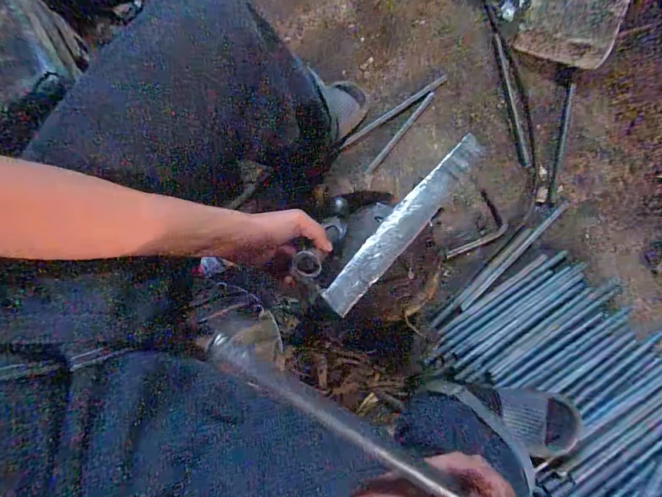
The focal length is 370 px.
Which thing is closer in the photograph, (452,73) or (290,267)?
(290,267)

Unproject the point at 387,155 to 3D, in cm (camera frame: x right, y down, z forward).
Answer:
(13.0, -21.2, 85.2)

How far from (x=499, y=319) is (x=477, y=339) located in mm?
65

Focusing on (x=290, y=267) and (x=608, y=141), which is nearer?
(x=290, y=267)

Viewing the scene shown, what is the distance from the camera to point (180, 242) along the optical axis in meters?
0.376

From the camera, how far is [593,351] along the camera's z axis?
0.732 m

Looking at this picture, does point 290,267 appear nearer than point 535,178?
Yes

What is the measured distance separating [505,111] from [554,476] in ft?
2.495

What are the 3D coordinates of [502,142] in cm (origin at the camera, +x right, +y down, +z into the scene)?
(39.9, -24.6, 86.4)

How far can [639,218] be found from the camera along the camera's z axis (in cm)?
81.0

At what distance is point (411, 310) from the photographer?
2.045ft

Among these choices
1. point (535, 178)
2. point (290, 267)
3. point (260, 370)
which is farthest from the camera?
point (535, 178)

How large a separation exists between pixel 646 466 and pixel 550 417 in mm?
181

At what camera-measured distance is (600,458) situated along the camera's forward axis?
2.187 feet

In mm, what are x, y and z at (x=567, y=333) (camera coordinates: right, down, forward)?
(481, 172, 755)

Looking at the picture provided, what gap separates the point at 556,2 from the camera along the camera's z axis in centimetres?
86.4

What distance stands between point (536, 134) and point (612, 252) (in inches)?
12.38

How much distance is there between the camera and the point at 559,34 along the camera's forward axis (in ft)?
2.836

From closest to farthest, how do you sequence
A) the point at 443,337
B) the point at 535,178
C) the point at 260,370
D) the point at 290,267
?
the point at 260,370 → the point at 290,267 → the point at 443,337 → the point at 535,178

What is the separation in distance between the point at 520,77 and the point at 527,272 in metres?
0.477

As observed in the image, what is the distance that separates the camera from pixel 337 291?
45.3cm

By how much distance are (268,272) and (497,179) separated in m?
0.631

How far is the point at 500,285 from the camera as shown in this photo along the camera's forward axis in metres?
0.797
